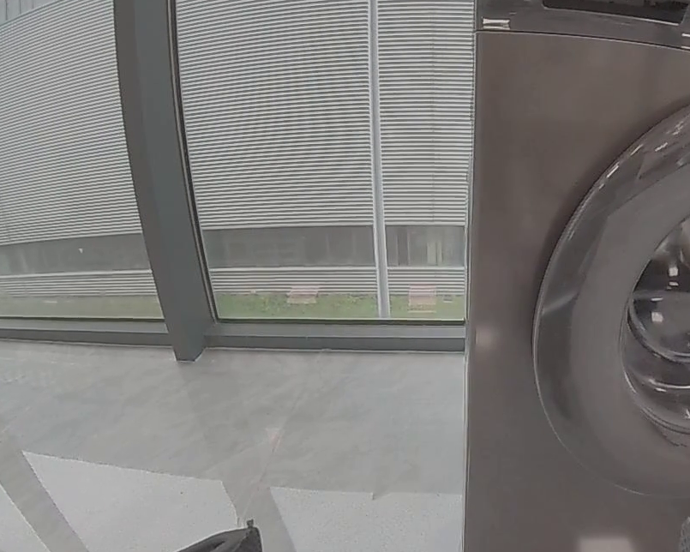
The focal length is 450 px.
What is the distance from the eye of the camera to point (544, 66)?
0.31 m

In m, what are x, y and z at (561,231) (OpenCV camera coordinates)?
(0.187, -0.041, 0.358)

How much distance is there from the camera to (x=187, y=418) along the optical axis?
1047 mm

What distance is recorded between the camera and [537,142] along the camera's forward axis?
336 mm

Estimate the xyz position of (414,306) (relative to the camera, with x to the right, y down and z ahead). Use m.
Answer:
(0.195, 0.086, 1.261)

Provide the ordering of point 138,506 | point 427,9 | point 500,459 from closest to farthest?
point 500,459 → point 138,506 → point 427,9

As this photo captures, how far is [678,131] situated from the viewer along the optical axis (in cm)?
29.7

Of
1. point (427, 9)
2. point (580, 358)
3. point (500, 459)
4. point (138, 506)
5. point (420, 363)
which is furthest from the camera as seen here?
point (420, 363)

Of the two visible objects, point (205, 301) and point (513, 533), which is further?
point (205, 301)

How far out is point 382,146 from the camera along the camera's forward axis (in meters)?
1.11

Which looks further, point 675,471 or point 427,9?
point 427,9

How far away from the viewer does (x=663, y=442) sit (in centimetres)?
39.1

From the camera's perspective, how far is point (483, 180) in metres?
0.36

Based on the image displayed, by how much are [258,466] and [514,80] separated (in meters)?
0.83

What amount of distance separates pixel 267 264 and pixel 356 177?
0.37 metres

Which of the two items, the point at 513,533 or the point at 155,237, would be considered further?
the point at 155,237

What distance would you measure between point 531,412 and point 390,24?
0.95 m

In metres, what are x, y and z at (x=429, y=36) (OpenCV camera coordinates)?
(0.177, -0.577, 0.988)

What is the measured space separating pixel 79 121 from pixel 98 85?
0.423ft

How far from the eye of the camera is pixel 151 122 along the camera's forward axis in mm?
1097

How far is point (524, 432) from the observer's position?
1.452 ft

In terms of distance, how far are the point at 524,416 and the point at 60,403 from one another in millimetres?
1241

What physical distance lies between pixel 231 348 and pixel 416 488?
76.5cm
